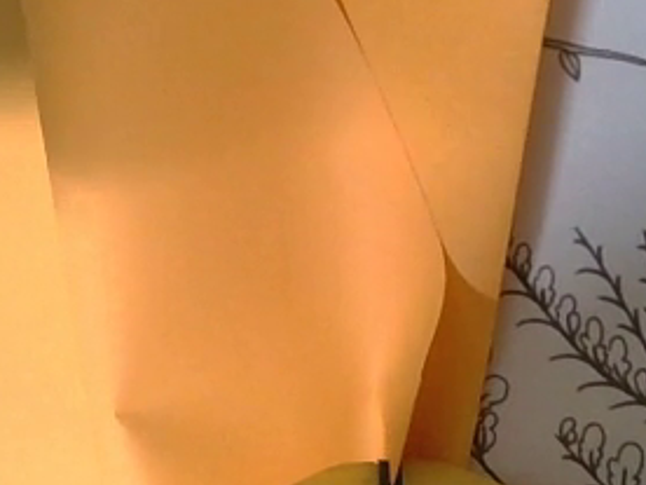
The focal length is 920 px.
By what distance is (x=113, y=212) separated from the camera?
4.23 inches

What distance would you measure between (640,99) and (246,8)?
0.041m

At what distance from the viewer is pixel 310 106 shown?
9.1 centimetres

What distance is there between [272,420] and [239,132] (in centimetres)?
3.2

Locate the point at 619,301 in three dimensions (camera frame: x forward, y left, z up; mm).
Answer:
(80, -26, -5)

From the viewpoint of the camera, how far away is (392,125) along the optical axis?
8.7 cm

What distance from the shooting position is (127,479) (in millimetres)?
116

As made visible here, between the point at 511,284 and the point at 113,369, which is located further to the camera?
the point at 113,369

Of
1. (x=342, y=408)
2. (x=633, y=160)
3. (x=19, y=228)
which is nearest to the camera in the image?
(x=633, y=160)

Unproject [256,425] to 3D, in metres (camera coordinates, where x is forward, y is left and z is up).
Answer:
(0.104, 0.007, -0.020)

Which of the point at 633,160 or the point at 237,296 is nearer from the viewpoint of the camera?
the point at 633,160

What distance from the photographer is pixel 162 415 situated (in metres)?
0.110

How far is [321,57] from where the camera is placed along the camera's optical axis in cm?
8.9

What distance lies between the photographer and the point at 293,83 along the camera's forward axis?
0.092m

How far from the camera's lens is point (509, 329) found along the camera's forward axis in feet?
0.285

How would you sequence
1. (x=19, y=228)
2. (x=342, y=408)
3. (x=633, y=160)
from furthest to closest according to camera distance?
(x=19, y=228), (x=342, y=408), (x=633, y=160)

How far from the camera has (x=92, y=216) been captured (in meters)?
0.110

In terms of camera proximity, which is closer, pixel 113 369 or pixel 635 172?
pixel 635 172

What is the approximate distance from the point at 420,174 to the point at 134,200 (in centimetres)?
3.6

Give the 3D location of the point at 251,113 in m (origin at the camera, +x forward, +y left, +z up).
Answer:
(0.095, 0.007, 0.013)

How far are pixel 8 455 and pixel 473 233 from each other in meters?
0.085
